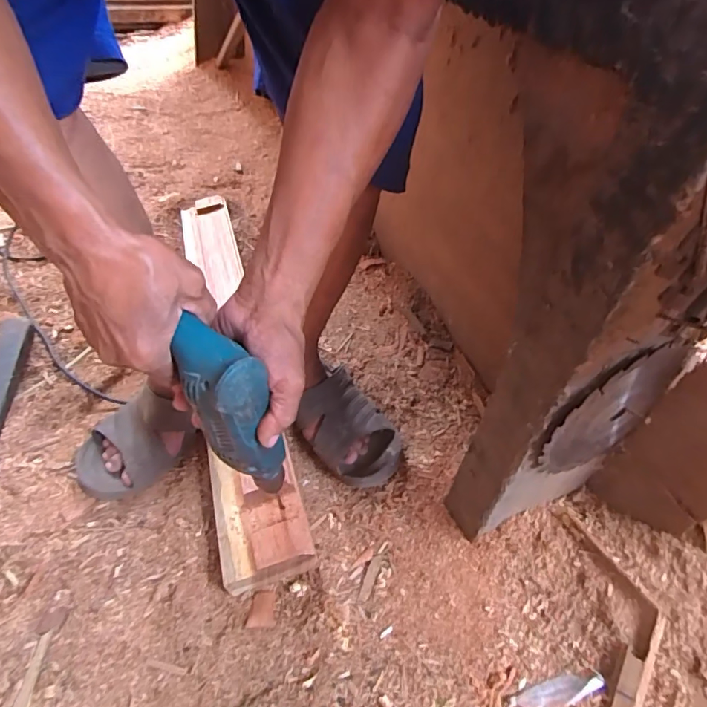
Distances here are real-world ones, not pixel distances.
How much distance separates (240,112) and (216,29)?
17.04 inches

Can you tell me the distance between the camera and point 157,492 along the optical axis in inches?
24.51

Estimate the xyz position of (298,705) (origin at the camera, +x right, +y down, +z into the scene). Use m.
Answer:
(-0.052, 0.329, 0.440)

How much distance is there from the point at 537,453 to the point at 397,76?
1.088 ft

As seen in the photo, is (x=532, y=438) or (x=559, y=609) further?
(x=559, y=609)

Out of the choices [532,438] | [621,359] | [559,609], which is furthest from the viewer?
[559,609]

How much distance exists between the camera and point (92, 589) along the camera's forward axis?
20.14 inches

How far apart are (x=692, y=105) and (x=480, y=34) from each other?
1.449 ft

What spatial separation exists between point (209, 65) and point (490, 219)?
5.425 ft

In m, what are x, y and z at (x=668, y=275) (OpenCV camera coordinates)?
(0.215, -0.053, 0.320)

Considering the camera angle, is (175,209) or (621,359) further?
(175,209)

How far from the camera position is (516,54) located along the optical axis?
1.831ft

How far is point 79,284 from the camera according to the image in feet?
1.062

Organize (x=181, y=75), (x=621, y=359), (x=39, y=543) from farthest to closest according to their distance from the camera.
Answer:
(x=181, y=75) > (x=39, y=543) > (x=621, y=359)

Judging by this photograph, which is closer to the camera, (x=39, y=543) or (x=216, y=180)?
(x=39, y=543)

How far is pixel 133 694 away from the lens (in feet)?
1.499

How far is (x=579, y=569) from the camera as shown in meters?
0.496

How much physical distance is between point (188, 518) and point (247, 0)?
0.557 m

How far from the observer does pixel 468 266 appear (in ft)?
2.250

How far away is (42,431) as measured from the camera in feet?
2.152

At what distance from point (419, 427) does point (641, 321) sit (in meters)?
0.392

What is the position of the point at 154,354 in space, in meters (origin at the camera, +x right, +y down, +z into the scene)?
(-0.145, 0.001, 0.343)

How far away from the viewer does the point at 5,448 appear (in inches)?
24.66
